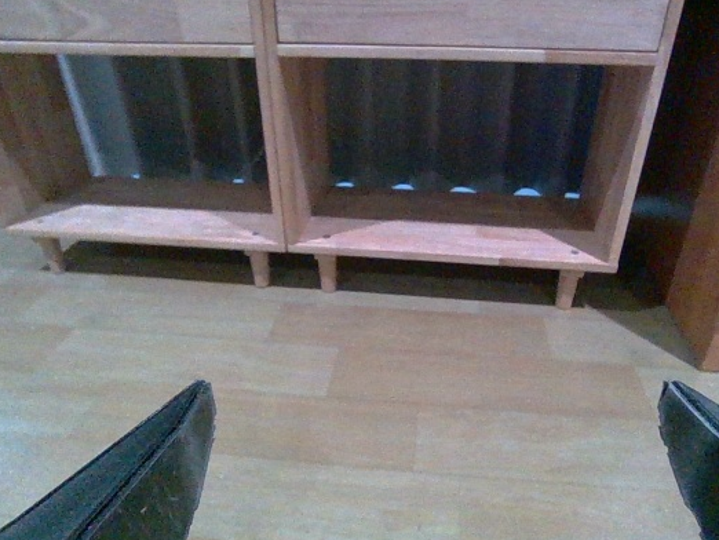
Tell me whether the point at column 86, row 194 is closer to the camera than the point at column 88, row 345. Answer yes or no. Answer: no
Of the point at column 635, row 142 and the point at column 606, row 307, is the latter farther from the camera? Answer yes or no. Answer: yes
Tell me whether the point at column 81, row 181 is closer to the camera than the point at column 524, row 323. Answer yes or no. Answer: no
Depth to the point at column 441, row 112, please. Measure in millimetres. Number only. Answer: 1225
